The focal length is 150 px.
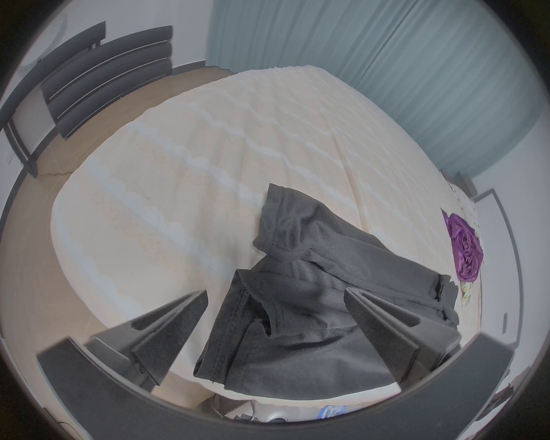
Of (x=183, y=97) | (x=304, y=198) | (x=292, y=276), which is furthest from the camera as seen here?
(x=183, y=97)

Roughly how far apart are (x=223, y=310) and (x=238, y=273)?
0.107 feet

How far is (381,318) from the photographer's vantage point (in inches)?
2.08

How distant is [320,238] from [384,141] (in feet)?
1.630

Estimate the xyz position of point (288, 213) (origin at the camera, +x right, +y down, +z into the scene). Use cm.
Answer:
(1.3, -0.6, 14.3)

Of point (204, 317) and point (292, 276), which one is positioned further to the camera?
point (292, 276)

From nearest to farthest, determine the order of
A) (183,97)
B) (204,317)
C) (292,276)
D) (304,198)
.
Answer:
(204,317), (292,276), (304,198), (183,97)

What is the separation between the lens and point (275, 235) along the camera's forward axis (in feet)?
0.437

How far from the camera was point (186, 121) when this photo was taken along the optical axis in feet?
0.536

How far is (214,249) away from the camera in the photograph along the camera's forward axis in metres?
0.118

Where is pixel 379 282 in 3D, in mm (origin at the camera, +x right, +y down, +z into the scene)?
(130, 77, 152)

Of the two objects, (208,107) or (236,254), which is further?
(208,107)

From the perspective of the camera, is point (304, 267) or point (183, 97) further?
point (183, 97)

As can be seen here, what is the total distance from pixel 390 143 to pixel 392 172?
0.773 feet

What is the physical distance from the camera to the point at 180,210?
12.1cm

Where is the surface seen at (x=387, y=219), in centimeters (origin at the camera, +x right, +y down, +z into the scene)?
(19.6, -0.1, 21.9)

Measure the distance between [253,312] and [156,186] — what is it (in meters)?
0.146

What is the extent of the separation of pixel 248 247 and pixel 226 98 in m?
0.256

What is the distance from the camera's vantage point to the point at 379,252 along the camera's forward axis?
0.162m

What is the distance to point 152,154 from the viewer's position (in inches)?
5.14

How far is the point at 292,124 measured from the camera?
9.33 inches

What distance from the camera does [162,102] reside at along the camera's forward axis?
163mm

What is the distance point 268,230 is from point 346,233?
0.300 ft
